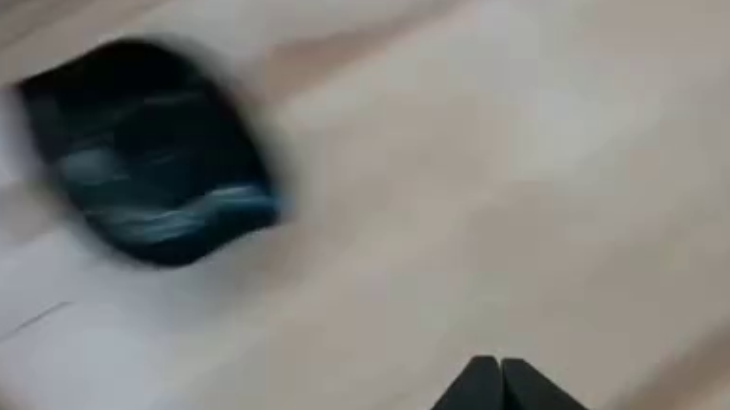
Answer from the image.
A gripper closing on the oval plate near [145, 177] needs an opening of about 0.08 meters.
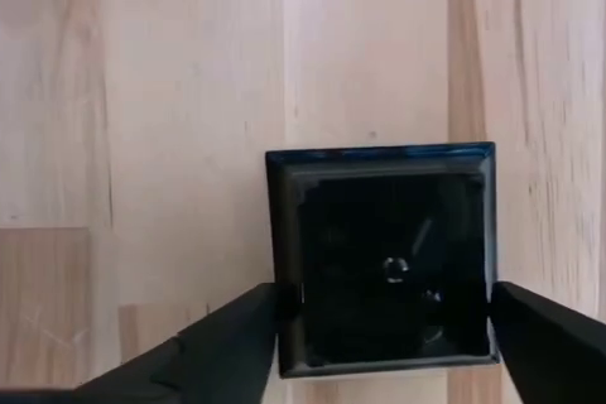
A gripper closing on the small square glossy black plate near [381, 240] needs an opening of about 0.05 meters.
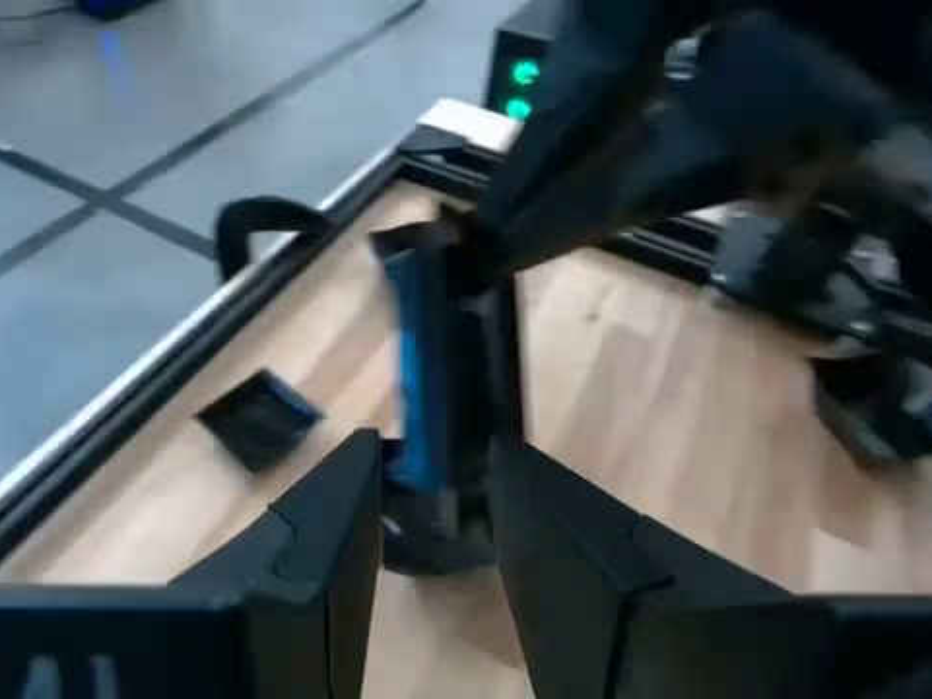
A gripper closing on the rim plate near [259, 416] needs an opening of about 0.06 meters.
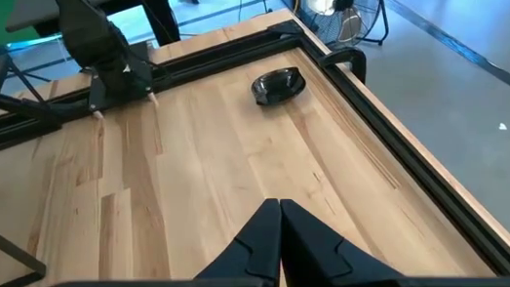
A gripper closing on the round plate near [278, 84] needs an opening of about 0.09 meters.
